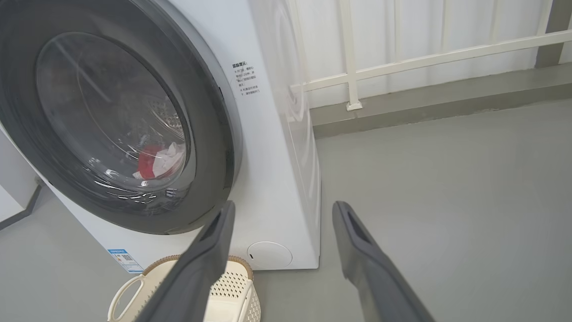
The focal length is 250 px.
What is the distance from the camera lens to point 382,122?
1.211m

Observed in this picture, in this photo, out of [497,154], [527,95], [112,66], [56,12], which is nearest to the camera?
[56,12]

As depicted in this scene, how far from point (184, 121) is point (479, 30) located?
4.494ft

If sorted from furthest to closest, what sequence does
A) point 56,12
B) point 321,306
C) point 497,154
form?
point 497,154 → point 321,306 → point 56,12

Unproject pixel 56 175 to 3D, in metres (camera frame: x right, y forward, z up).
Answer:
(-0.489, 0.489, -0.029)

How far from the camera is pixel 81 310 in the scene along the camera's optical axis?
25.80 inches

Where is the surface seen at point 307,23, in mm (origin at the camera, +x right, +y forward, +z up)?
(97, 1231, 645)

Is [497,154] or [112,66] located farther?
[497,154]

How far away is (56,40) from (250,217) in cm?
43.9

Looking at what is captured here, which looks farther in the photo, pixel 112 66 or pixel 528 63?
pixel 528 63

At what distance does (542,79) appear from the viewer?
1.112 meters

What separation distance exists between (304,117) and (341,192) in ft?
1.053

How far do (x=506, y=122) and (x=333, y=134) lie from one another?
0.701m

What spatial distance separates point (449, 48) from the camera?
1196mm

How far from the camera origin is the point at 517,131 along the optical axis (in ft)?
3.098

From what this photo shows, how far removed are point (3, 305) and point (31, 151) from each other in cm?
79.2

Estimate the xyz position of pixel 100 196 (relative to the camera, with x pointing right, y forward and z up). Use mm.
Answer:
(-404, 503, -75)

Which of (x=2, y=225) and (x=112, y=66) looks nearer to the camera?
(x=112, y=66)

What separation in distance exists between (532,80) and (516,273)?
1.058m

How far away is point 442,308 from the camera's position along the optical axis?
46.8 centimetres

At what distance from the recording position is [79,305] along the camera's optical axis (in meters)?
0.674

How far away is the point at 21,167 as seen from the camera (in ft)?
4.833

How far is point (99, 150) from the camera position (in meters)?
0.539
